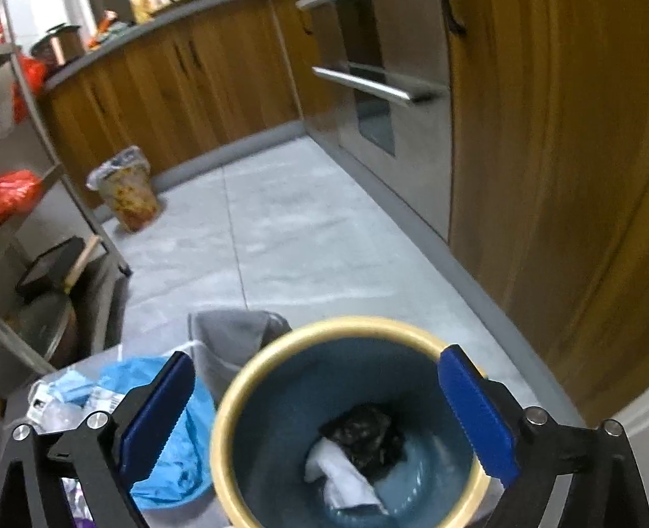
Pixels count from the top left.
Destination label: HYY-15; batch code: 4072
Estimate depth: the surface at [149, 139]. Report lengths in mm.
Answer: 1184
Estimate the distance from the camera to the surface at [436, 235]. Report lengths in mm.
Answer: 638
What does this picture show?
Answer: A gripper with blue-padded jaws is held over an open bin with a yellowish rim on a kitchen floor, with wooden cabinets, an oven and a metal shelf rack around it.
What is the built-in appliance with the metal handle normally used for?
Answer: Baking or roasting food
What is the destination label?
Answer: HYY-15
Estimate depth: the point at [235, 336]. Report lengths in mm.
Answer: 454
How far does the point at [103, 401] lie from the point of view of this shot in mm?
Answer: 272
